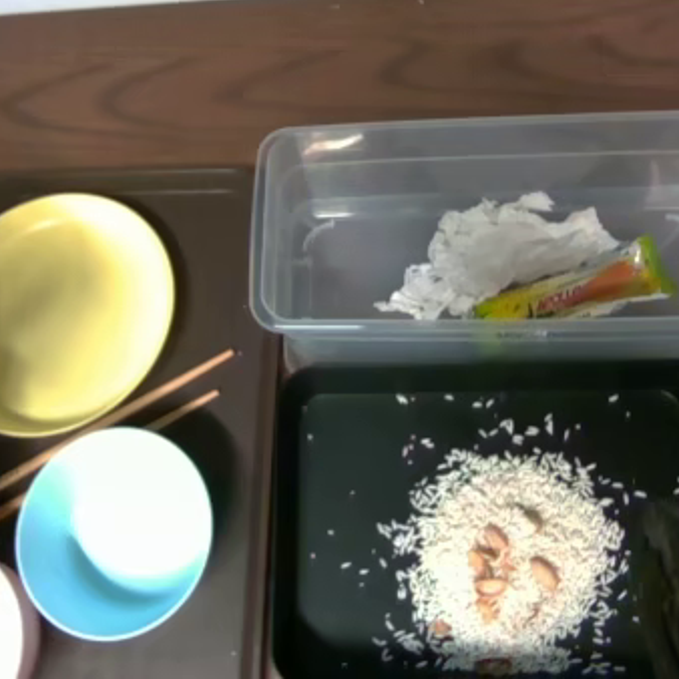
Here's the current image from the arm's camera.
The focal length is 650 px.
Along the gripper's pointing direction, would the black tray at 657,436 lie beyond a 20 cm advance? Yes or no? Yes.
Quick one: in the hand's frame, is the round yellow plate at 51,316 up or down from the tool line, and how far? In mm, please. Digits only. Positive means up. -133
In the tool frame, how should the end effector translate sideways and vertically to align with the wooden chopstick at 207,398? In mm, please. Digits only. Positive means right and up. -67, -169
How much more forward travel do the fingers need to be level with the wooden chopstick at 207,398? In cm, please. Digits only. 31.4
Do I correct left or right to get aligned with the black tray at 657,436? right
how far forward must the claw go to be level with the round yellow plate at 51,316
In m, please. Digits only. 0.370
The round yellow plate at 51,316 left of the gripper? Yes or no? Yes.
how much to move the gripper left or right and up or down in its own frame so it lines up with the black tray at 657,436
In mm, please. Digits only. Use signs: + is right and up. 223, -170
